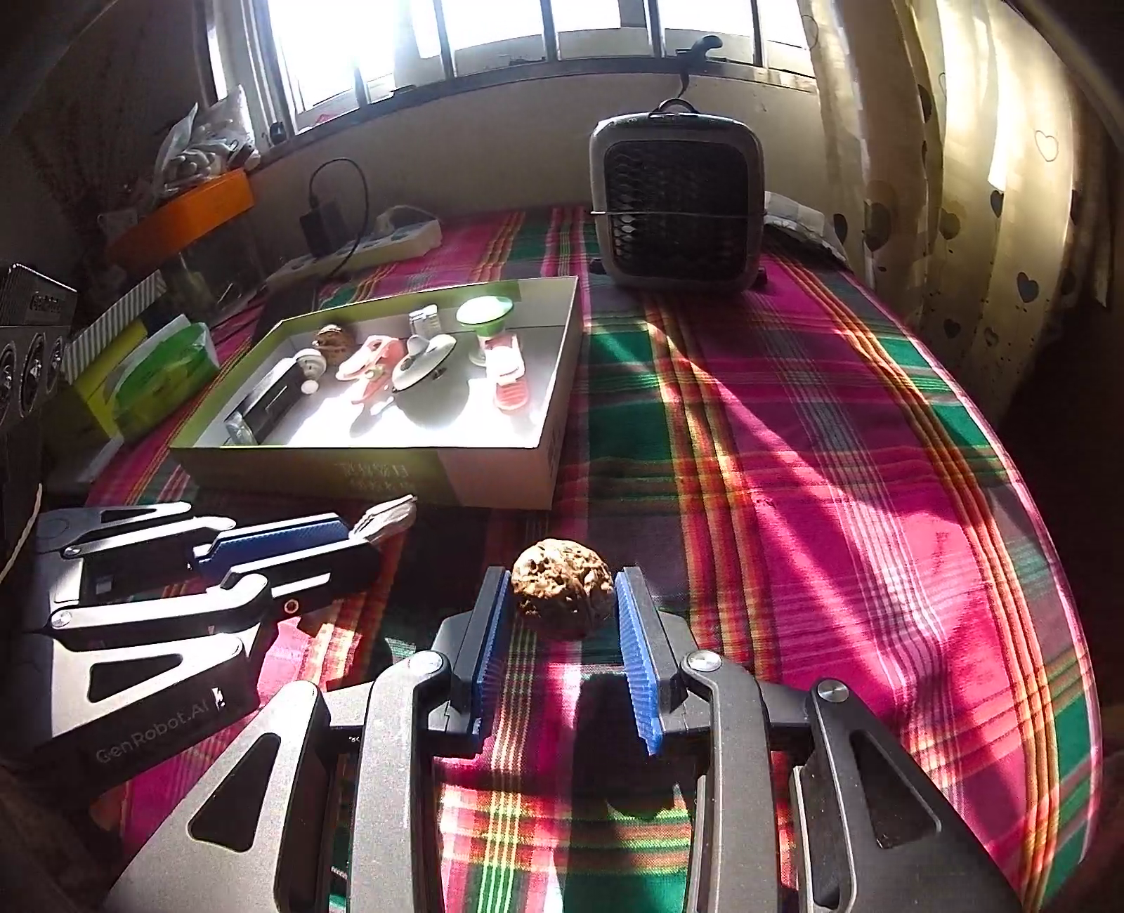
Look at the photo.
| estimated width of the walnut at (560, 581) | 2.7 centimeters |
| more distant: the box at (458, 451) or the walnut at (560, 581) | the box |
